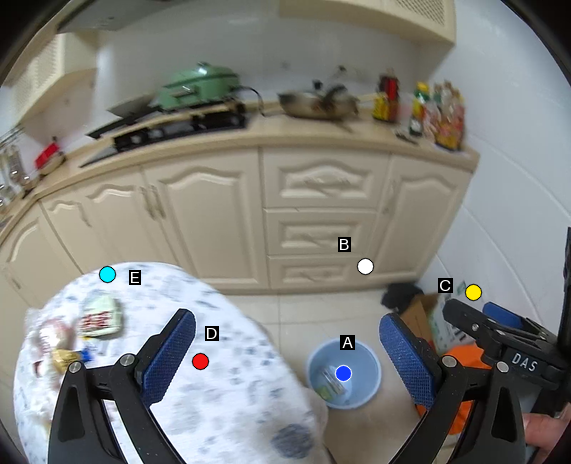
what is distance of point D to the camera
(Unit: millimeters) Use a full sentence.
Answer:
Measured from the camera, point D is 250 millimetres away.
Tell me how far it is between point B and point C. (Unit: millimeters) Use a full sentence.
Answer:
The straight-line distance between point B and point C is 550 millimetres.
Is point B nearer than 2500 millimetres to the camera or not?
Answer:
yes
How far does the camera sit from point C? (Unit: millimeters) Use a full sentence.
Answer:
The camera sees point C at a depth of 609 millimetres.
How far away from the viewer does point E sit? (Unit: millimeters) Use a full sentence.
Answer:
The distance between the lens and point E is 337 millimetres.
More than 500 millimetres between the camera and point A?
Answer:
yes
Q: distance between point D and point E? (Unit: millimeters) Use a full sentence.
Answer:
The actual distance between point D and point E is close to 267 millimetres.
